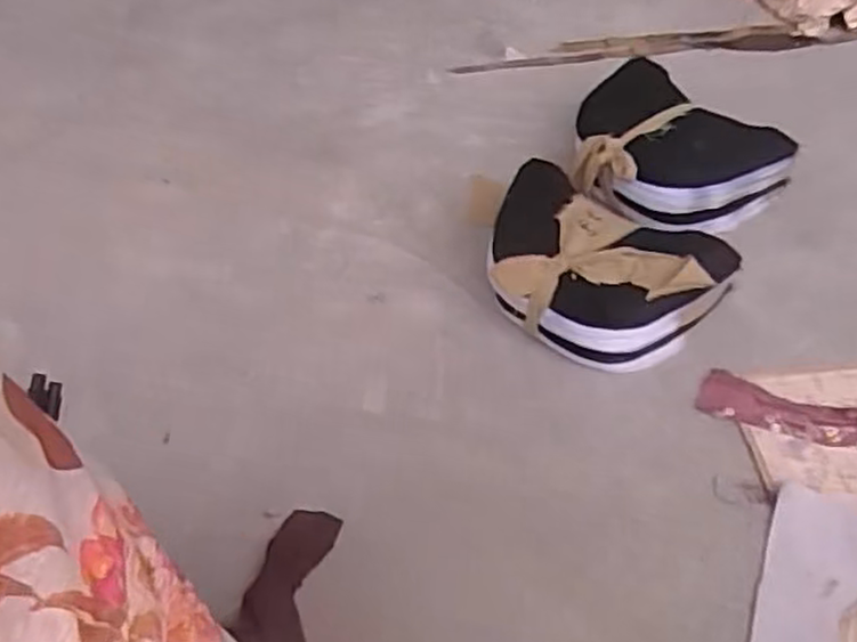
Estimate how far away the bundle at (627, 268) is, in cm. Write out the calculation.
Edge pixels: (499, 205), (718, 304)
Physical size ≈ 30.9 cm
Size in the image = sqrt((718 - 499)^2 + (304 - 205)^2) = 240 px
Focal length ≈ 790 px
Depth = focal length * physical size / size in the image = 790 * 30.9 / 240 = 101.7 cm
